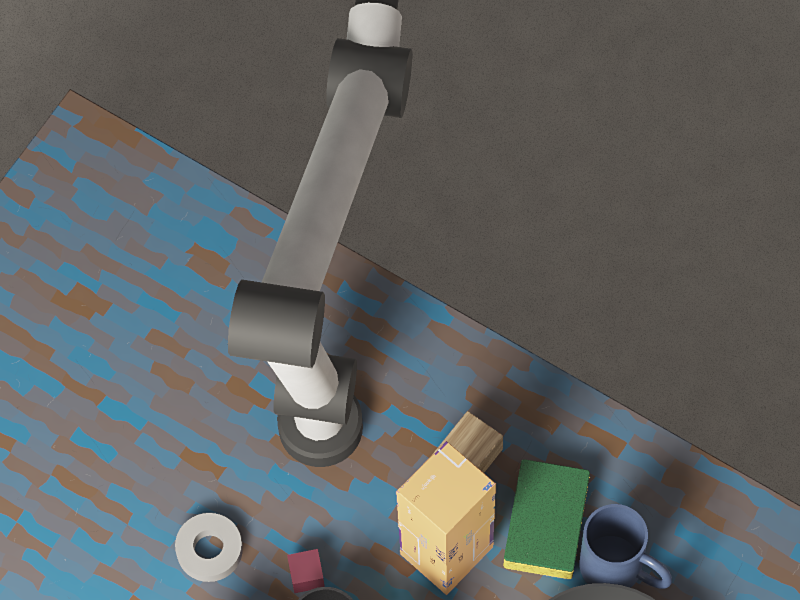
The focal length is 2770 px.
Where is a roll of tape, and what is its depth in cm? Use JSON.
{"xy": [215, 564], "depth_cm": 289.7}
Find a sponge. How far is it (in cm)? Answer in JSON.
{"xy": [546, 519], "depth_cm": 289.6}
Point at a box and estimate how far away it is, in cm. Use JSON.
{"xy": [446, 517], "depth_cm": 271.9}
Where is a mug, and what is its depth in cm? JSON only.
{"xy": [618, 549], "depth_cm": 291.1}
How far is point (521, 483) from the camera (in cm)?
291.2
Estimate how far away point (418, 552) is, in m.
2.851
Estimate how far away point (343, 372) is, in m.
2.829
